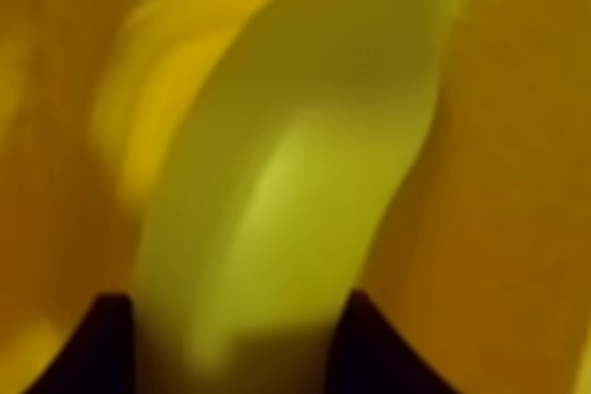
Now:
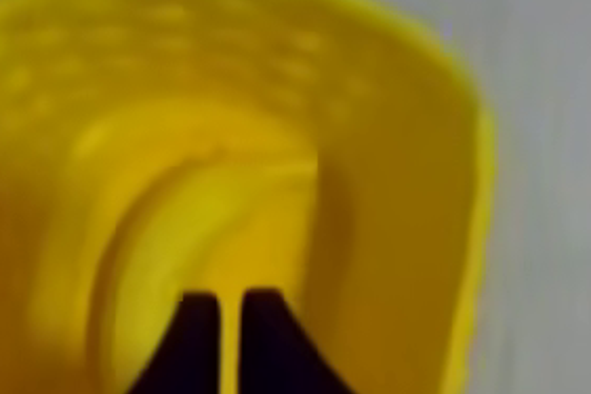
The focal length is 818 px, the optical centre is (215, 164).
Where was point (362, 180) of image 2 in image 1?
[467, 88]
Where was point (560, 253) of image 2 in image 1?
out of view
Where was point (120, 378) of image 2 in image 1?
[170, 306]
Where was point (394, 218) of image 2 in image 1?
[507, 143]
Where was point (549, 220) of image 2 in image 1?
out of view
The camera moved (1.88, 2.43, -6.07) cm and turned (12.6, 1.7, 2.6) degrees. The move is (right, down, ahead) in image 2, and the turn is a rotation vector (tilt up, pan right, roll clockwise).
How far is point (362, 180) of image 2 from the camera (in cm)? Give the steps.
In image 1: (467, 88)
Lens distortion: too large to triangulate
Depth by eye ≈ 34.2 cm
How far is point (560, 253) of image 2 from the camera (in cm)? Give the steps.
In image 1: out of view, so can't triangulate
Depth by eye ≈ 36.3 cm
